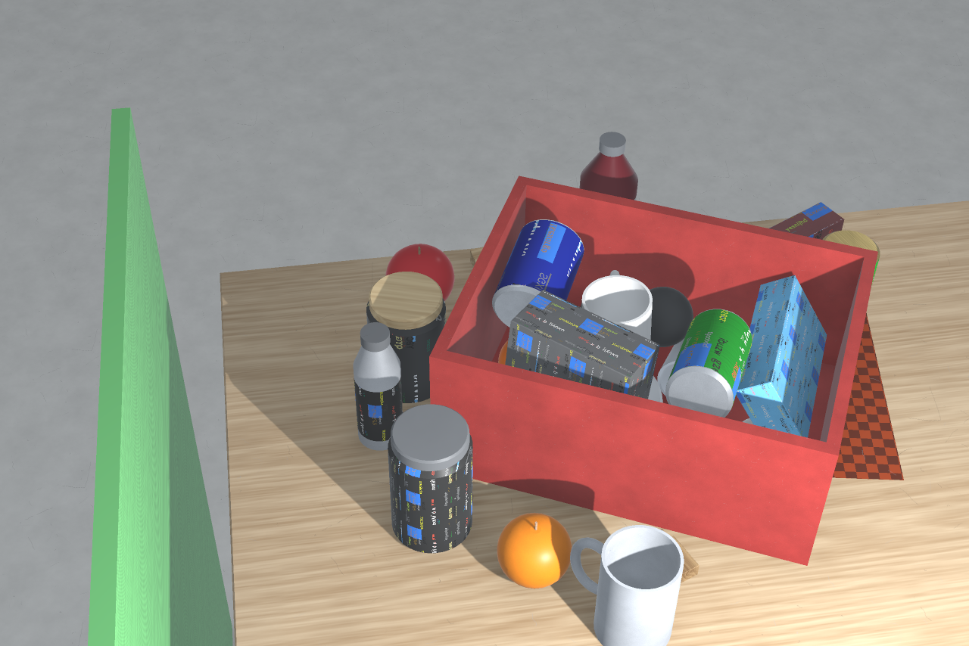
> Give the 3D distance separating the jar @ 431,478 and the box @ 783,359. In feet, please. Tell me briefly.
The box @ 783,359 lies at a distance from the jar @ 431,478 of about 1.3 ft.
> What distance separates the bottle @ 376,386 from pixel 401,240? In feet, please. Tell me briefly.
The Euclidean distance from the bottle @ 376,386 to pixel 401,240 measures 4.9 ft.
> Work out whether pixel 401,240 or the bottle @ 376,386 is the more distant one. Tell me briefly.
Measured from the camera, the farther of pixel 401,240 and the bottle @ 376,386 is pixel 401,240.
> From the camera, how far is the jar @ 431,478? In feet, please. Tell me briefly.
The camera sees the jar @ 431,478 at a depth of 4.4 ft.
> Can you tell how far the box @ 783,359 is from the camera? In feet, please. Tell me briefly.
The camera sees the box @ 783,359 at a depth of 4.8 ft.
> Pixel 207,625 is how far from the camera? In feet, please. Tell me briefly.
Relative to the camera, pixel 207,625 sits at a depth of 6.1 ft.
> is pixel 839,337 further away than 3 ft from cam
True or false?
true
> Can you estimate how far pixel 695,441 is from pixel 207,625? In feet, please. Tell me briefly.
Pixel 695,441 lies at a distance from pixel 207,625 of about 2.6 ft.
